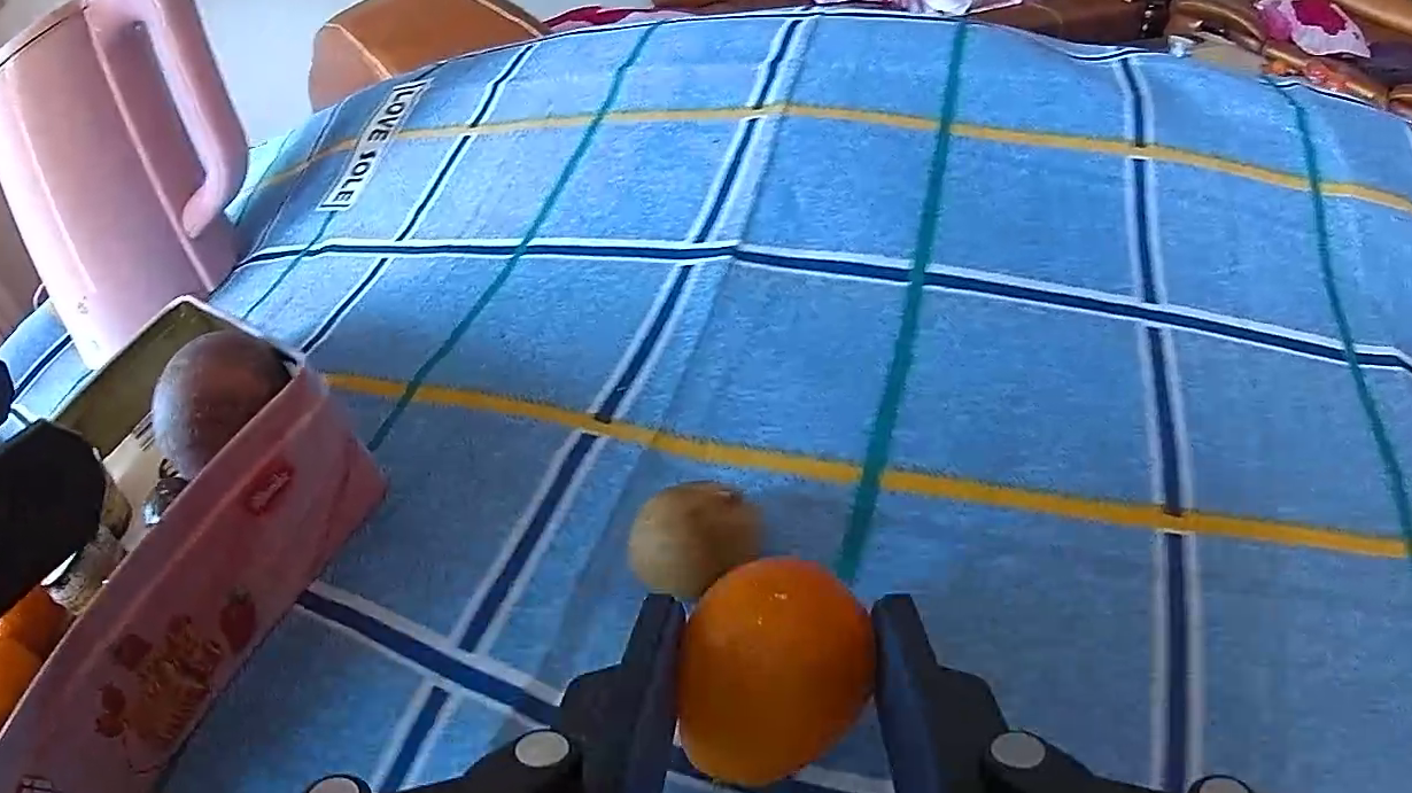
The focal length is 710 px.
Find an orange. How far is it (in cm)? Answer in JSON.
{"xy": [776, 670], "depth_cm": 10.1}
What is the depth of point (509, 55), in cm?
33.6
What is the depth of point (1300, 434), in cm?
16.1
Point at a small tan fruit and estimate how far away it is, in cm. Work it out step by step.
Pixel: (692, 538)
Opposite edges: (635, 575), (745, 498)
Size in pixels = √((745 − 635)² + (575 − 498)²) = 134 px
Actual size ≈ 2.9 cm
Depth = focal length × actual size ÷ size in pixels = 710 × 2.9 ÷ 134 = 15.4 cm
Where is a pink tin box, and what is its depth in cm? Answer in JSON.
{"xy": [191, 619], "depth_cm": 13.0}
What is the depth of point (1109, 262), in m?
0.21
